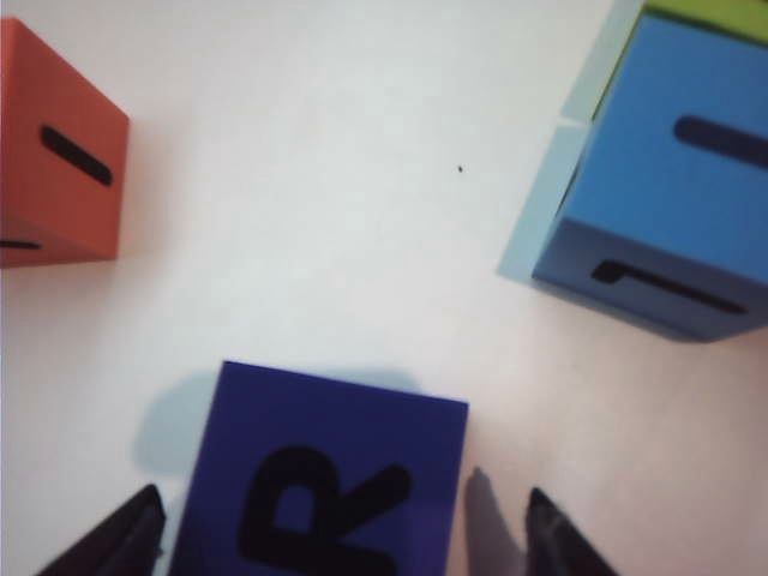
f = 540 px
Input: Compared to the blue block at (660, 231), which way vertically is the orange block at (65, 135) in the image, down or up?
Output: up
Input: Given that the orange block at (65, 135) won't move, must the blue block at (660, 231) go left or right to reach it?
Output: left
